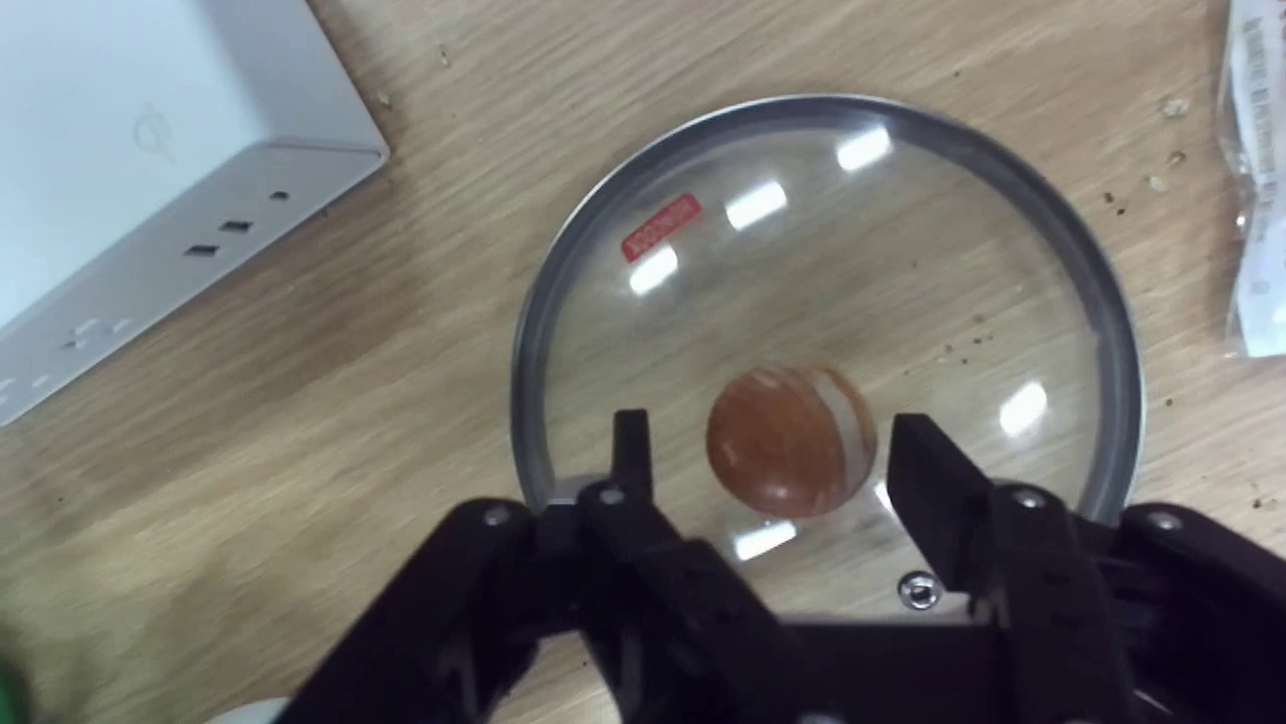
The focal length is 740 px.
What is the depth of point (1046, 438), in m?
0.20
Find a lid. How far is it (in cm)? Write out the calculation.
Pixel: (824, 273)
Endpoints: (516, 345), (1137, 363)
Apparent size = √((1137 − 516)² + (363 − 345)²) = 621 px
Physical size ≈ 16.9 cm
Distance from the camera = focal length × physical size / apparent size = 740 × 16.9 / 621 = 20.1 cm
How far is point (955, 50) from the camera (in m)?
0.20
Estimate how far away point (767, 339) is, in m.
0.21
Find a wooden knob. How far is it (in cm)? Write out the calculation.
Pixel: (792, 420)
Endpoints: (791, 365), (791, 517)
Apparent size = 517 − 365 = 152 px
Physical size ≈ 3.6 cm
Distance from the camera = focal length × physical size / apparent size = 740 × 3.6 / 152 = 17.5 cm
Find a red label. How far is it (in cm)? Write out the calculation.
Pixel: (680, 209)
Endpoints: (623, 252), (696, 200)
Apparent size = √((696 − 623)² + (252 − 200)²) = 90 px
Physical size ≈ 2.6 cm
Distance from the camera = focal length × physical size / apparent size = 740 × 2.6 / 90 = 21.4 cm
